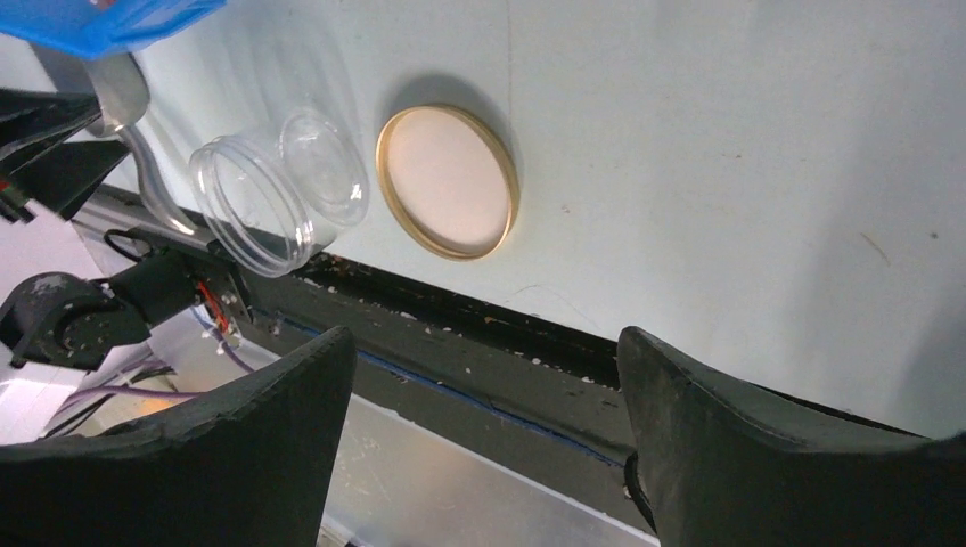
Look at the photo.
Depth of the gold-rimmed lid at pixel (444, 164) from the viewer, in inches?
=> 9.9 in
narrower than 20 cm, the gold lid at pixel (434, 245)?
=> yep
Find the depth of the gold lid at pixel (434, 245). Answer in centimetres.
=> 28.3 cm
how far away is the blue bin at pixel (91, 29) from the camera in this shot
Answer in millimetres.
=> 271 mm
